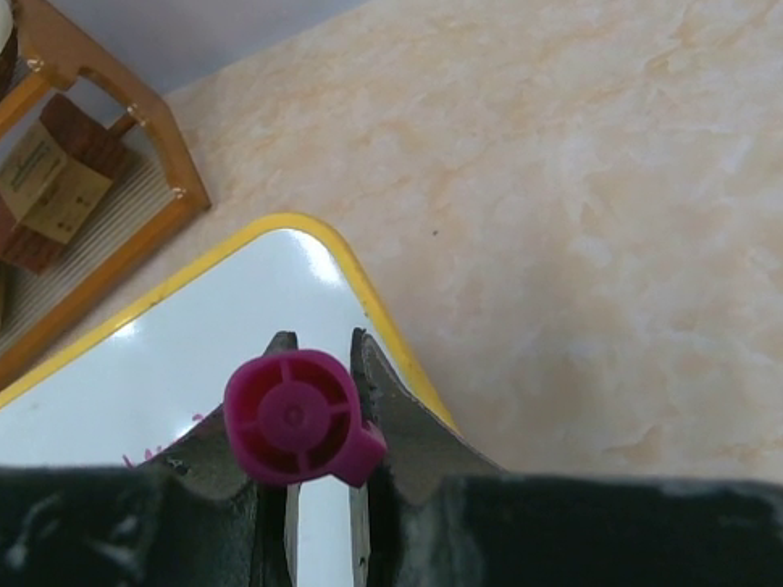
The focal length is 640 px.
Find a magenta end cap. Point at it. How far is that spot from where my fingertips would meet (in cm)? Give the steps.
Where the fingertips would meet: at (331, 346), depth ≈ 14.9 cm
Magenta end cap: at (294, 424), depth ≈ 7.6 cm
Ahead = object depth - fingertip depth = 7.6 - 14.9 = -7.3 cm
Right of the fingertips ≈ -0.3 cm
Down from the fingertips ≈ 0.0 cm
Total distance = √(ahead² + right² + down²) = √((-7.3)² + (-0.3)² + 0.0²) = 7.3 cm
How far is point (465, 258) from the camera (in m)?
0.386
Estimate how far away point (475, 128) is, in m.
0.428
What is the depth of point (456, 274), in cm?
38.5
